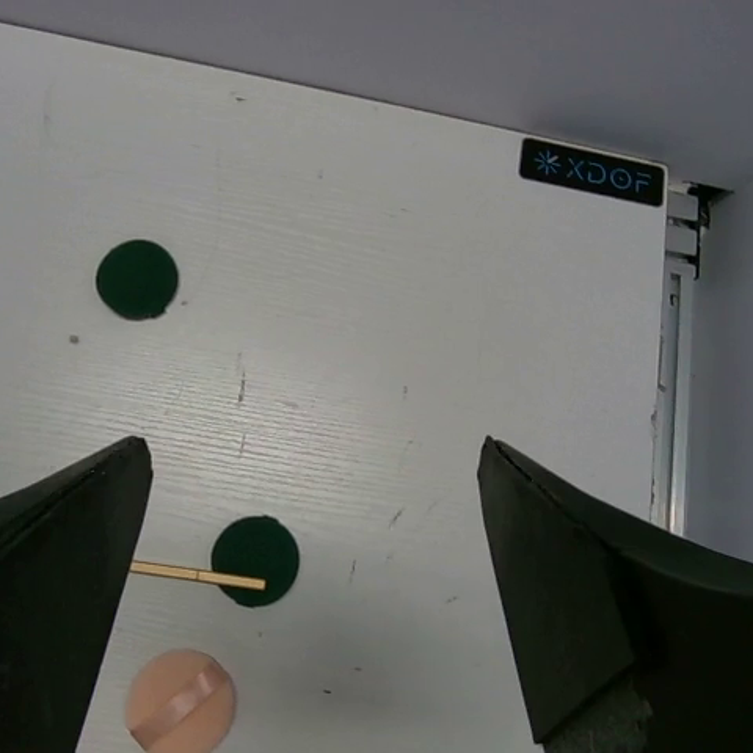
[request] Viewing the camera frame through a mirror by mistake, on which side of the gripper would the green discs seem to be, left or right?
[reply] Right
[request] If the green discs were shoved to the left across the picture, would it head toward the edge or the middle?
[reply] The edge
